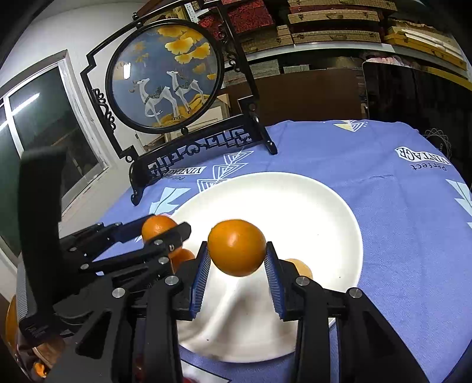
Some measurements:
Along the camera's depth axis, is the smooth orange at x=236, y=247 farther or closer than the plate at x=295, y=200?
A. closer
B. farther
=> A. closer
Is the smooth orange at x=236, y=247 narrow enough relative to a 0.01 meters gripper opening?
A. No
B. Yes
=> A. No
